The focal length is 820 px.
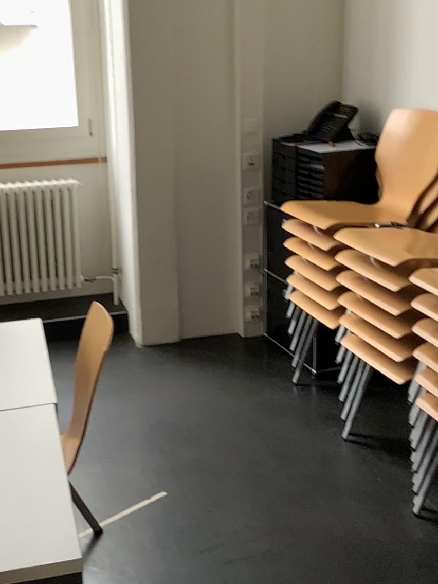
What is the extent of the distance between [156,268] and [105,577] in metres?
1.87

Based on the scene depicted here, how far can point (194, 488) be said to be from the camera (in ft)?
9.73

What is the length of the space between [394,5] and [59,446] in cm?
260

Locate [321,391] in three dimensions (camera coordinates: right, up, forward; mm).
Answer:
(456, -444, 3755)

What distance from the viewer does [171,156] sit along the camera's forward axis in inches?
156

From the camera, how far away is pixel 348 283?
316 cm

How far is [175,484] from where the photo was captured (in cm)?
298

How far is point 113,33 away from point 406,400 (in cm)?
225

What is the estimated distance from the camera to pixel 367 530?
2.73m

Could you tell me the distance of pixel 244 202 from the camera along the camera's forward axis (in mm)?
4171

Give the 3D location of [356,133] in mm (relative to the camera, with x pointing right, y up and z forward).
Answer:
(629, 728, 3769)

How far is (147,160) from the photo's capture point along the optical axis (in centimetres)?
391

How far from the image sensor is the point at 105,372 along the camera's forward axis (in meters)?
3.92

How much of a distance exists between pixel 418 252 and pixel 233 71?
1612 millimetres

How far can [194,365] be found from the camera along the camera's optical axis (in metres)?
4.03

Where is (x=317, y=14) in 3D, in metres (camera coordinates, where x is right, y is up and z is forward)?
(0.49, 1.37, 4.00)
